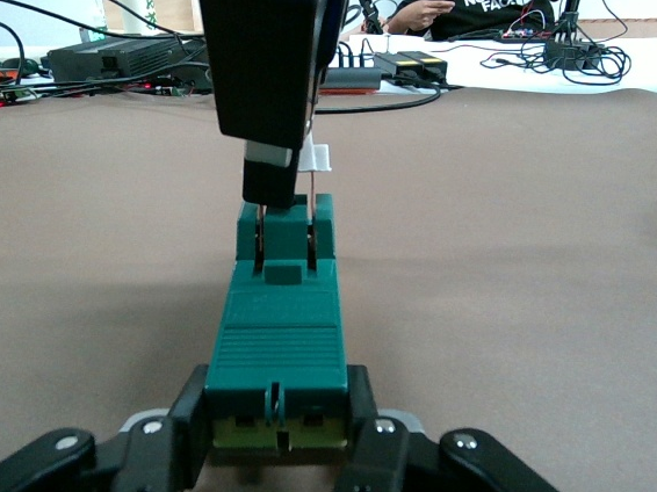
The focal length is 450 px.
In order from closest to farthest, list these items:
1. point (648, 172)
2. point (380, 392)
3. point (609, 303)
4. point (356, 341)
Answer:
point (380, 392) → point (356, 341) → point (609, 303) → point (648, 172)

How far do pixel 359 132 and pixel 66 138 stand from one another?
296mm

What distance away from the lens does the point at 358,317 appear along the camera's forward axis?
20.6 centimetres

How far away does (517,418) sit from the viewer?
0.159m

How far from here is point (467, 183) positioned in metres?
0.337

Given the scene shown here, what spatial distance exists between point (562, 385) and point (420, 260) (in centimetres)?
9.6

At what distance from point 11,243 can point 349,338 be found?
0.218m

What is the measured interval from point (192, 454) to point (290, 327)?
49 mm

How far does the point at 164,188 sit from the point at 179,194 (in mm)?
18

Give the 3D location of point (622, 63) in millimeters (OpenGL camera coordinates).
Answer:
(487, 303, -748)

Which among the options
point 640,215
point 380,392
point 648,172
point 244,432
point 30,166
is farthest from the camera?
point 30,166

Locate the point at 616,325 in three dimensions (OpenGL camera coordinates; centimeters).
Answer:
(12.7, -3.5, -20.0)

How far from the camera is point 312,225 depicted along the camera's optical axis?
0.192 meters

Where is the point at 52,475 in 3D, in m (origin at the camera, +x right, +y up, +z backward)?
(-0.060, -0.050, -0.097)

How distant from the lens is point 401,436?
113 millimetres

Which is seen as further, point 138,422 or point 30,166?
point 30,166

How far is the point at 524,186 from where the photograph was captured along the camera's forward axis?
334 mm

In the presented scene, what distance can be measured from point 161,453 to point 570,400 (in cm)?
14.1

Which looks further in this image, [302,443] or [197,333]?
[197,333]

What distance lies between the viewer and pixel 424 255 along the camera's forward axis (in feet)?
0.824

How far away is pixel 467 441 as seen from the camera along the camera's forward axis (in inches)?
4.27

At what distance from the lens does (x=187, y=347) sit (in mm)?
189
